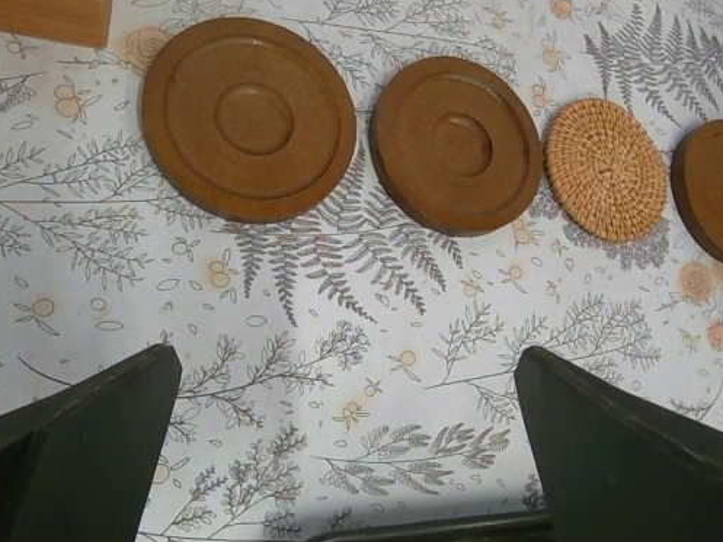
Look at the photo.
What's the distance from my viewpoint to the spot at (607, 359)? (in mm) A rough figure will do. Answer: roughly 345 millimetres
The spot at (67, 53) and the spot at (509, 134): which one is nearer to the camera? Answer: the spot at (67, 53)
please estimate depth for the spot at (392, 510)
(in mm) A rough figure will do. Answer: roughly 280 millimetres
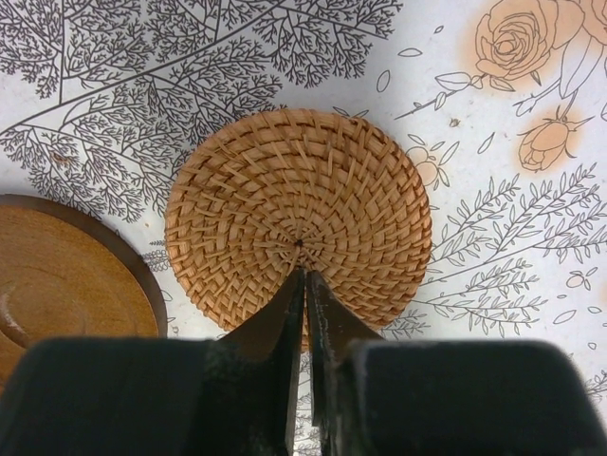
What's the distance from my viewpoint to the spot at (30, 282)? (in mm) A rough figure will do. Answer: roughly 156 millimetres
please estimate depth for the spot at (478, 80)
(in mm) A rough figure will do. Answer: roughly 127 millimetres
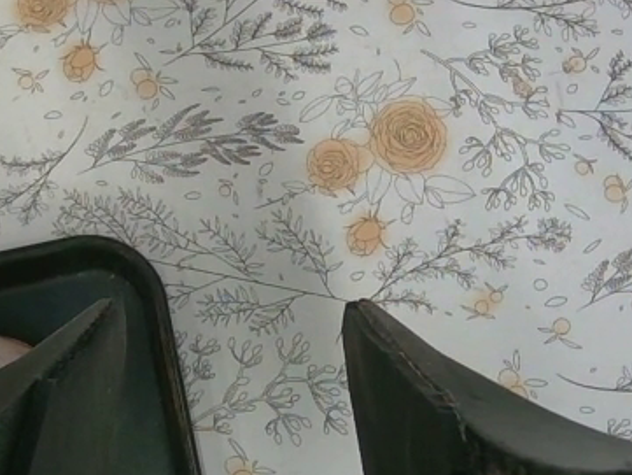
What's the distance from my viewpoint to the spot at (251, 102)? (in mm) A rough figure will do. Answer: roughly 352 millimetres
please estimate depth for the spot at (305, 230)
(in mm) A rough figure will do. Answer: roughly 347 millimetres
